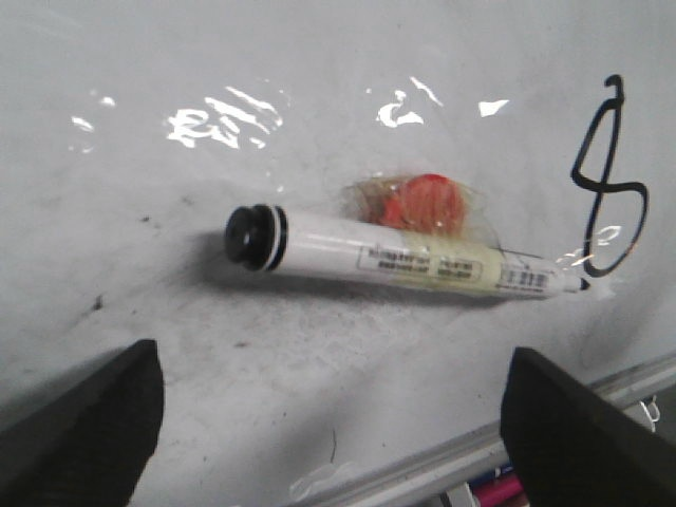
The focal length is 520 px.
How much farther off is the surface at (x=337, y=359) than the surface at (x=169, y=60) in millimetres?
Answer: 50 millimeters.
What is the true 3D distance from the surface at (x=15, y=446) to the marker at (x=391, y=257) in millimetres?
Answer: 86 millimeters.
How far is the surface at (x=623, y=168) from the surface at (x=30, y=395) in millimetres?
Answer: 215 millimeters.
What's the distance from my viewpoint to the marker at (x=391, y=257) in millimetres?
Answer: 132 millimeters.
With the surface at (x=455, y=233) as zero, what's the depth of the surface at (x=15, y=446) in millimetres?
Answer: -83 millimeters.
